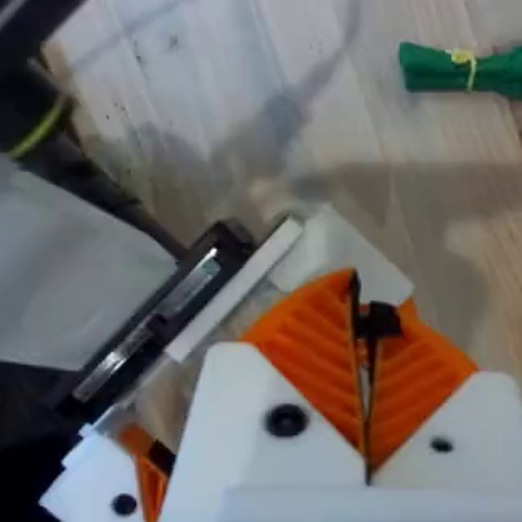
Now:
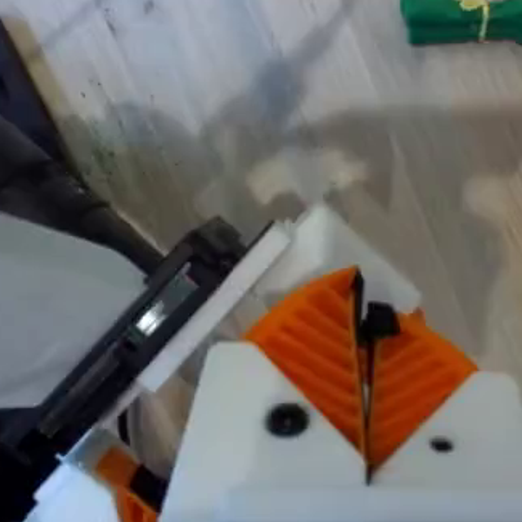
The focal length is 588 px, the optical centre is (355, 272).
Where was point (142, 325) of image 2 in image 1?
[171, 302]
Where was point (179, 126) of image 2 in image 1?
[192, 148]
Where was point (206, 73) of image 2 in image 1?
[221, 103]
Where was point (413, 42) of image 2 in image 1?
[409, 88]
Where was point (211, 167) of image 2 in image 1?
[219, 188]
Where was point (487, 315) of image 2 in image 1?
[465, 337]
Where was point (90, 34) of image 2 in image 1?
[118, 63]
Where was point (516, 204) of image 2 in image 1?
[494, 237]
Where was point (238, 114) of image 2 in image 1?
[247, 142]
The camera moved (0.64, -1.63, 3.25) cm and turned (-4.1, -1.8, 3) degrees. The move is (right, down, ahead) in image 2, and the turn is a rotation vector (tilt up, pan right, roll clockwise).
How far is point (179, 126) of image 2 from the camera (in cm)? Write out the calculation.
Same point in image 1: (192, 148)
Lens distortion: small
With the camera's turn undone = (192, 148) rotated by (4.1, 1.8, -3) degrees = (202, 113)
Parallax in x = 202 − 179 = 23 px
Pixels from centre = 202 − 355 = -153 px
Depth = (focal length × move right − pixels from centre × move ahead) ÷ parallax = (588 × 0.64 − (-153) × 3.25) ÷ 23 = (376.32 − (-497.25)) ÷ 23 = 873.57 ÷ 23 = 38.0 cm
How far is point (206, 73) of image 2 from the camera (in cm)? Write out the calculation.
Same point in image 1: (221, 103)
Lens distortion: small
With the camera's turn undone = (221, 103) rotated by (4.1, 1.8, -3) degrees = (228, 65)
Parallax in x = 228 − 206 = 22 px
Pixels from centre = 228 − 355 = -127 px
Depth = (focal length × move right − pixels from centre × move ahead) ÷ parallax = (588 × 0.64 − (-127) × 3.25) ÷ 22 = (376.32 − (-412.75)) ÷ 22 = 789.07 ÷ 22 = 35.9 cm
